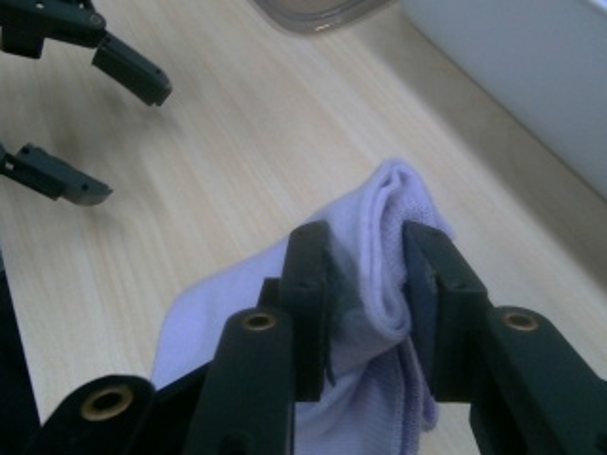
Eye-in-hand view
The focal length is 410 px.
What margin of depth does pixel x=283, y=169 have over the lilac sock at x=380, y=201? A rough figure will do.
5 inches.

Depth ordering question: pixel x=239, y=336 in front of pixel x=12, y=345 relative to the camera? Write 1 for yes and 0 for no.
1

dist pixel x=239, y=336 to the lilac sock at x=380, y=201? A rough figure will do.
Straight line: 2 inches.

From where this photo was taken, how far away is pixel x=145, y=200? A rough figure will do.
Pixel x=145, y=200 sits about 9 inches away.

